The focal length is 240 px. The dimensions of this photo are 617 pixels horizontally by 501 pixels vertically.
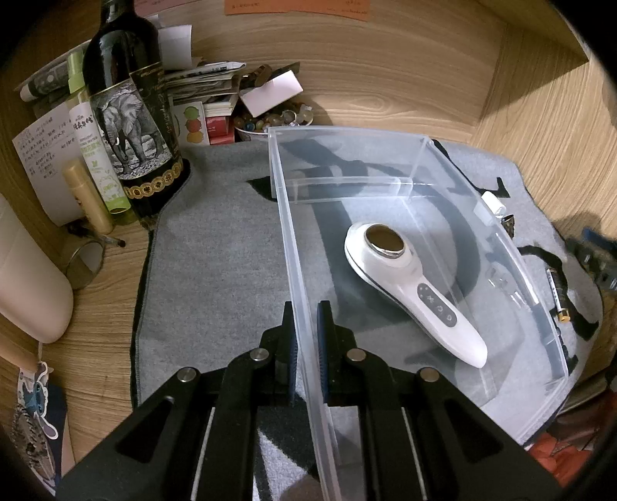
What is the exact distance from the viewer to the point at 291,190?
227mm

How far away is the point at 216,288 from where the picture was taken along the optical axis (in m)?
0.172

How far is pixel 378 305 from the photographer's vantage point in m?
0.172

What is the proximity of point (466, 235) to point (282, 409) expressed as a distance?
19.8 centimetres

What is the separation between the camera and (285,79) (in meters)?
0.235

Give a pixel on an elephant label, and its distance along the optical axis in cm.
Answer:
(127,116), 11.7 cm

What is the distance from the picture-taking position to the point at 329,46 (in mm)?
255

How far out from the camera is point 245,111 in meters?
0.256

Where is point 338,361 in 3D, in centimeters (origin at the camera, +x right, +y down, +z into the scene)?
(1.1, 4.0, 7.7)

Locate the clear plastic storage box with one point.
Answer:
(287, 216)

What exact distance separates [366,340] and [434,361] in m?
0.058

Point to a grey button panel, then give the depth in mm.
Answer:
(438, 306), 148 mm

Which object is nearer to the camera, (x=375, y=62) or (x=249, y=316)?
(x=249, y=316)

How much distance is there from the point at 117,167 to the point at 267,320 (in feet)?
0.593

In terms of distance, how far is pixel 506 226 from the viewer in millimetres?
219

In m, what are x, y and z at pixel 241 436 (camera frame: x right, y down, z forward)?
(-0.017, 0.046, 0.043)

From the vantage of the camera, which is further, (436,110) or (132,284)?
(436,110)

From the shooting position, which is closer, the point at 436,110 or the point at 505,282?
the point at 505,282

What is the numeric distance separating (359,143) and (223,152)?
149 millimetres

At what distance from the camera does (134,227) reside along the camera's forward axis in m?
0.217

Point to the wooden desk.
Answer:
(104, 308)

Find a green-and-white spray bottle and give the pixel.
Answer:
(96, 154)
